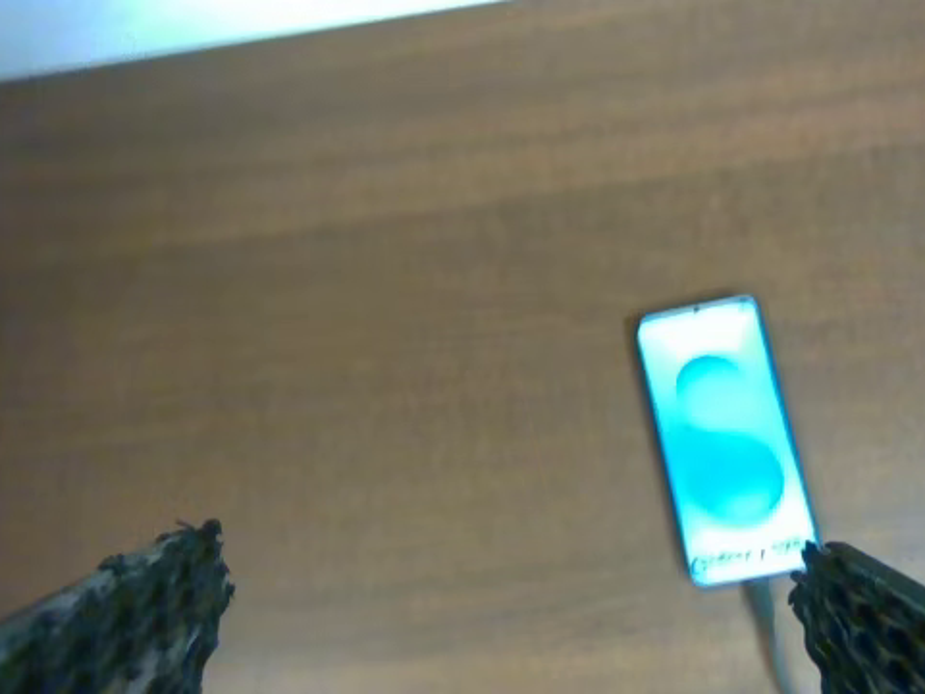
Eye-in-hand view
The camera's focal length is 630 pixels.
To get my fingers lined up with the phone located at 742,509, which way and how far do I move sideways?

5 inches right.

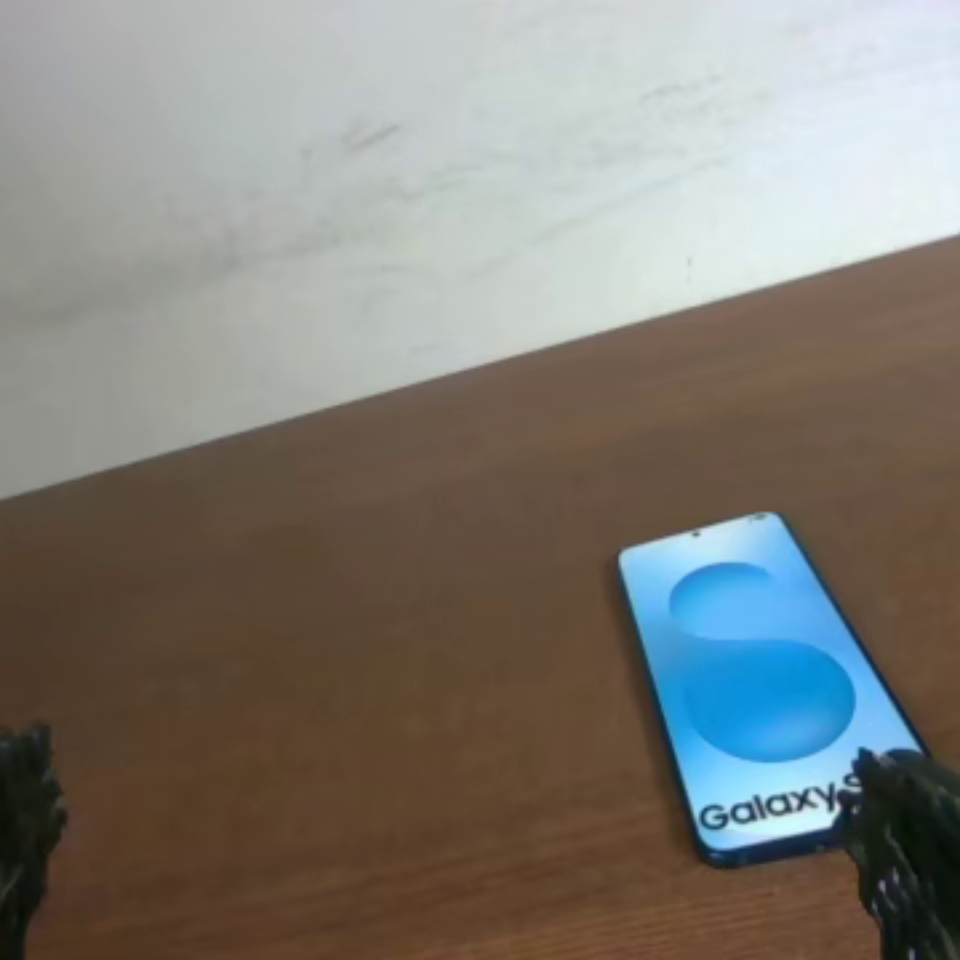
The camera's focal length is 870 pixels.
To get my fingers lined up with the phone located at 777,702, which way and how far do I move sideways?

4 inches right.

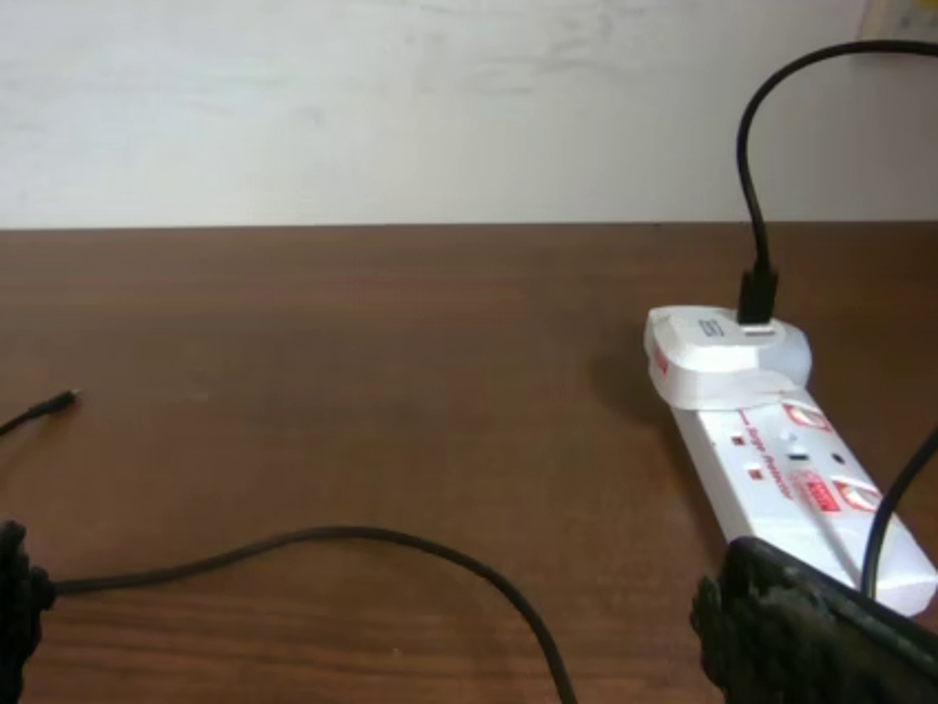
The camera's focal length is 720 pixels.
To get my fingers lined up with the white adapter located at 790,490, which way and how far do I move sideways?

7 inches right.

